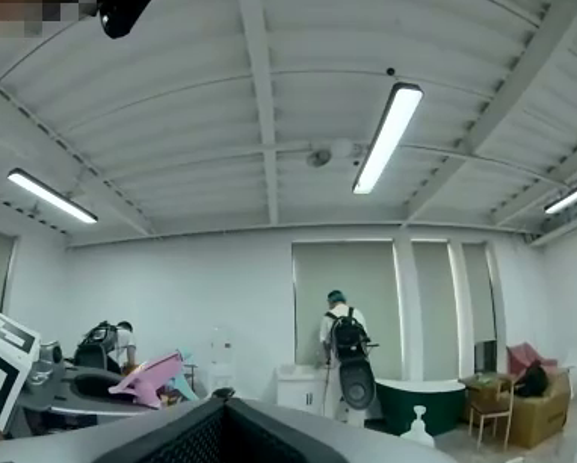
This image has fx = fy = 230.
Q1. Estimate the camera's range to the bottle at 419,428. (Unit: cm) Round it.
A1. 44 cm

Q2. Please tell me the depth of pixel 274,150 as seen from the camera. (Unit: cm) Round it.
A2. 189 cm

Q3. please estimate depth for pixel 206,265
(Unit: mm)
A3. 2969 mm

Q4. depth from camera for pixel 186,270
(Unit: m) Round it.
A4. 2.92 m

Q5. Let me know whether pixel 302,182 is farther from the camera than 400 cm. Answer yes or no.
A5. No

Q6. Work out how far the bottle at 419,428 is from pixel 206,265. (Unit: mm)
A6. 2938 mm

